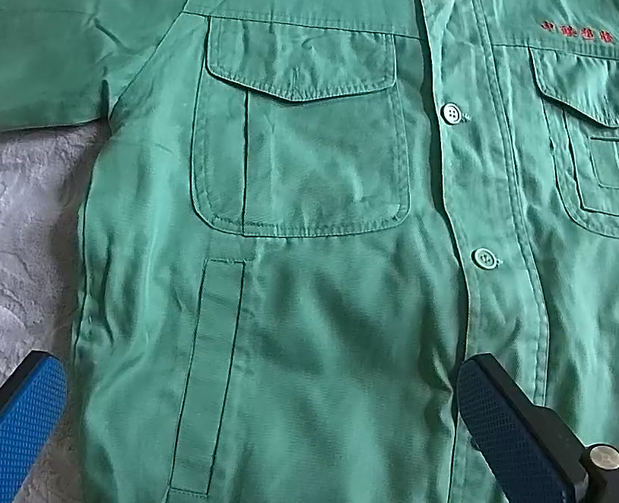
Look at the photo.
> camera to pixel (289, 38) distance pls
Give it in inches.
11.8 inches
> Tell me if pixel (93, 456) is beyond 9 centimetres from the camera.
Yes
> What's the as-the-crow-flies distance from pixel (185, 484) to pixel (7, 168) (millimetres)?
242 millimetres
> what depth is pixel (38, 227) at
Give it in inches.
10.5 inches
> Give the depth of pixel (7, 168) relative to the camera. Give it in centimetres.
27.5 centimetres
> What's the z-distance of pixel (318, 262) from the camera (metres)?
0.260 metres
